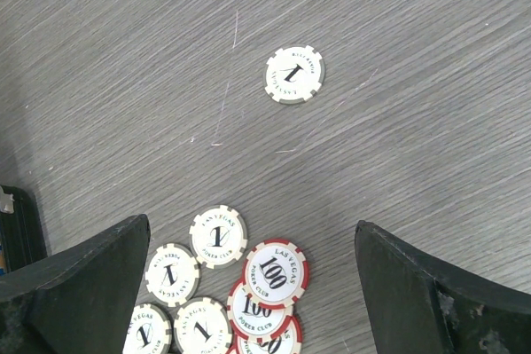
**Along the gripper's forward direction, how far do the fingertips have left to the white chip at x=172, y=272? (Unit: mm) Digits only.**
31

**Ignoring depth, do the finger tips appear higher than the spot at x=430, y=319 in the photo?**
yes

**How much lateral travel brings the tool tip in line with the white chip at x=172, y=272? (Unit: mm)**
51 to the left

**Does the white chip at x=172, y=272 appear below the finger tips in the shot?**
yes

